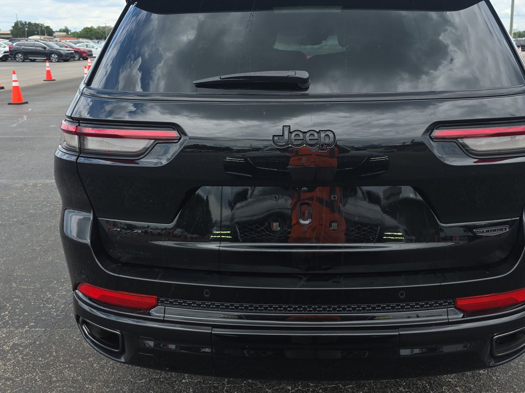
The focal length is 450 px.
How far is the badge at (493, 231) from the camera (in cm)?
142.5
